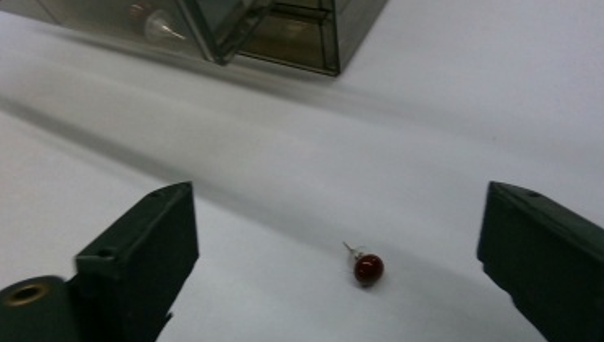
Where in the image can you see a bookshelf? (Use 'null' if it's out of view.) null
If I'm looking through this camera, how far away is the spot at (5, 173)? approx. 0.194m
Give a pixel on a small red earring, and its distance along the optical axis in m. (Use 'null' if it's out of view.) (365, 267), 0.128m
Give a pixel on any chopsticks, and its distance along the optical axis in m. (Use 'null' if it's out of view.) null
